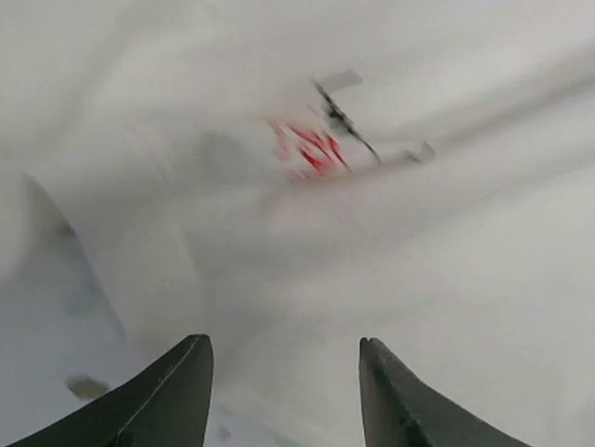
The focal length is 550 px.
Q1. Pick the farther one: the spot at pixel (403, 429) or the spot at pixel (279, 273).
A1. the spot at pixel (279, 273)

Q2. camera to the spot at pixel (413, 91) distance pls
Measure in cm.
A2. 18.1 cm

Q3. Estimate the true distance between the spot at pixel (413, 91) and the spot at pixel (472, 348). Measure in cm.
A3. 10.0 cm

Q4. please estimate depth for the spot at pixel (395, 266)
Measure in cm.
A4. 19.3 cm

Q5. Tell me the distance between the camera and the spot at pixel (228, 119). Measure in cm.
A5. 17.0 cm

